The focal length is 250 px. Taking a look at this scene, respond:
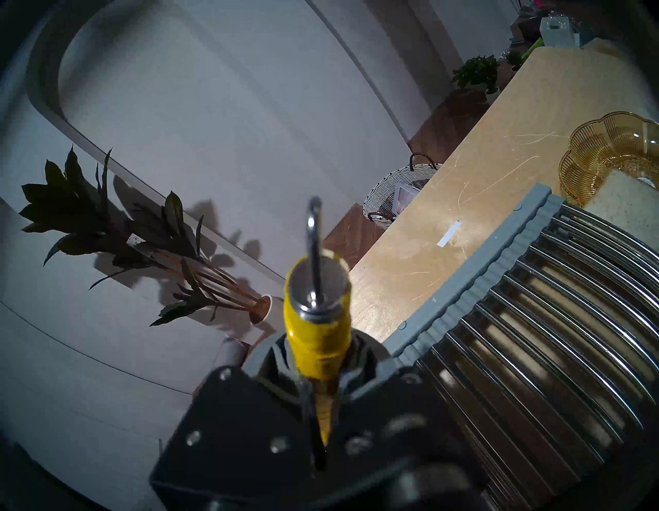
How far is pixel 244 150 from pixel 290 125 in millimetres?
316

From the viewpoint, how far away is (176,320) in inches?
64.32

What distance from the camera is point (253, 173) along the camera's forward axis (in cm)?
152.4

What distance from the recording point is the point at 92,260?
1.145m

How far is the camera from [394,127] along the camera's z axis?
1589 mm

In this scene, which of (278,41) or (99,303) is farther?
(99,303)

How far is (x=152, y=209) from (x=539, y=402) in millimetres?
1500

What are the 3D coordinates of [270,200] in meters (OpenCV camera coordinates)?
(-0.350, -0.353, 1.638)

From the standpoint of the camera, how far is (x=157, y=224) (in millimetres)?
1163

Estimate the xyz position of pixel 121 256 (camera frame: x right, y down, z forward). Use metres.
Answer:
(-0.918, 0.011, 1.033)

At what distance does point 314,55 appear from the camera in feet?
4.011

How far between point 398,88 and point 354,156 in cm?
67.6

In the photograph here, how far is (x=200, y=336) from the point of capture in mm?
1755

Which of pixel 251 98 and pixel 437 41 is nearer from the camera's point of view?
pixel 251 98

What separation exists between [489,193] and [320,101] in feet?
4.246

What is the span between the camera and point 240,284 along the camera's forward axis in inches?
61.37

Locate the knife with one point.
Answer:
(315, 321)

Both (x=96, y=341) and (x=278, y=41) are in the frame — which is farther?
(x=96, y=341)
